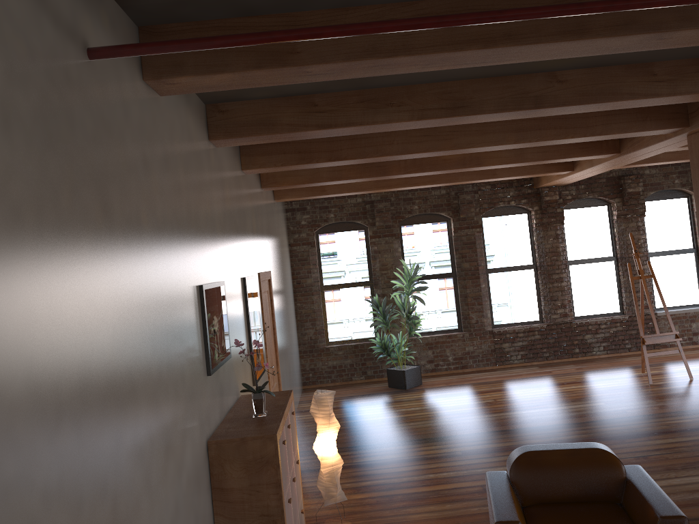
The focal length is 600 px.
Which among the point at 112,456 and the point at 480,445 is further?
the point at 480,445

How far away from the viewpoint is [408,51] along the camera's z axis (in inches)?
116

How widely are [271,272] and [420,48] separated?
4962 millimetres

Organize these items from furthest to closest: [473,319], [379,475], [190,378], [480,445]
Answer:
[473,319], [480,445], [379,475], [190,378]

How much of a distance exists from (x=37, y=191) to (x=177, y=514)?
1758 millimetres

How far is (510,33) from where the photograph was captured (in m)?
2.95

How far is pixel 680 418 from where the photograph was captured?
6836 mm

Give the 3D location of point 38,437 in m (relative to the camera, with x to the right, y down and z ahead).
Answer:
(-0.85, 0.55, 1.65)

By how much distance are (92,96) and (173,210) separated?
105 cm

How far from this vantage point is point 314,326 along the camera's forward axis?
34.8 ft

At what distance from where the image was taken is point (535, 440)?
6588mm

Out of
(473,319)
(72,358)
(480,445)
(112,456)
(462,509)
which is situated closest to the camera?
(72,358)

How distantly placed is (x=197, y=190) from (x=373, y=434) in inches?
183

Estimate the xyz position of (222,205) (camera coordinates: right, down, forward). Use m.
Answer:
(-0.98, -0.22, 4.68)

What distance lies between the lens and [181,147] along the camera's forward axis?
3.58 meters

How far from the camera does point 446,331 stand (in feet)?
35.4

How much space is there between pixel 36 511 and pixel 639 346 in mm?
10935

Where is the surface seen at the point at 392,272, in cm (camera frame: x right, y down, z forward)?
(76, 68, 1067)

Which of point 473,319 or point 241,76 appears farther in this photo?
point 473,319

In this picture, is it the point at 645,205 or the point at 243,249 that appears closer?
the point at 243,249

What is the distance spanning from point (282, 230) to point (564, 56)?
6946 mm

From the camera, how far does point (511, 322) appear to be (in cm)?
1082

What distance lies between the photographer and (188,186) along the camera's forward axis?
3.65m
